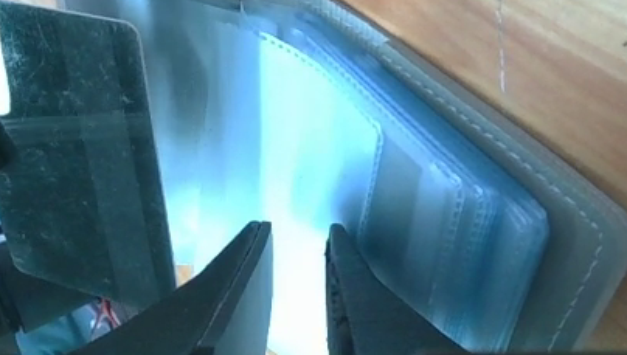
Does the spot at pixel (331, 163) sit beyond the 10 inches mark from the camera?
No
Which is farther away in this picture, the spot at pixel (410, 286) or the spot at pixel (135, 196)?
The spot at pixel (135, 196)
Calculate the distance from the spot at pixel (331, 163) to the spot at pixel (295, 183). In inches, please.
0.7 inches
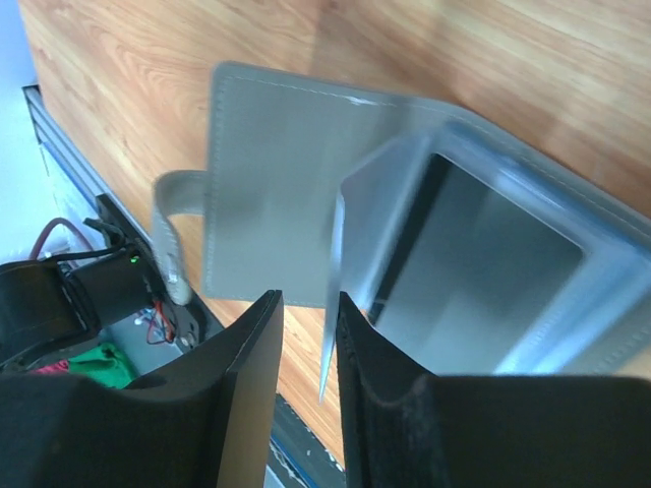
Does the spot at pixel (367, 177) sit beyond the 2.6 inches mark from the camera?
Yes
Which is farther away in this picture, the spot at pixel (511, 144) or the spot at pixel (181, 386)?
The spot at pixel (511, 144)
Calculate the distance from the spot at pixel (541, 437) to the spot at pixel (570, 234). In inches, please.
4.1 inches
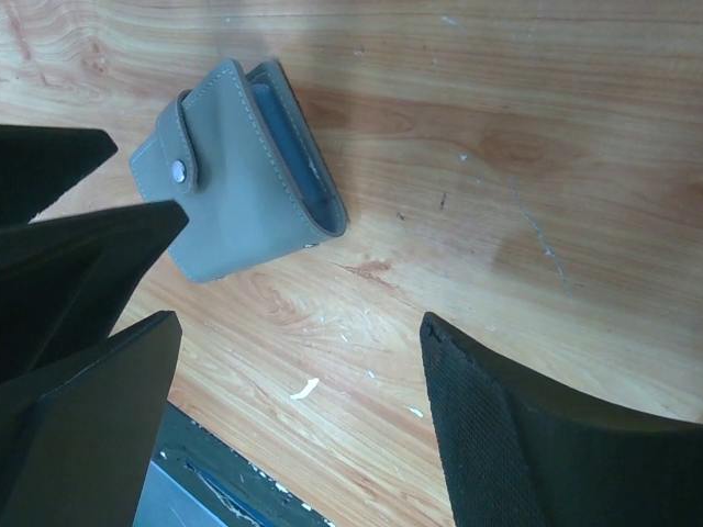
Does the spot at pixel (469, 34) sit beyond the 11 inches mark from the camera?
No
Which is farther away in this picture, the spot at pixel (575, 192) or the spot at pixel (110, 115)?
The spot at pixel (110, 115)
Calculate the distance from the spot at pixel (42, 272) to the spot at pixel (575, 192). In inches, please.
5.9 inches
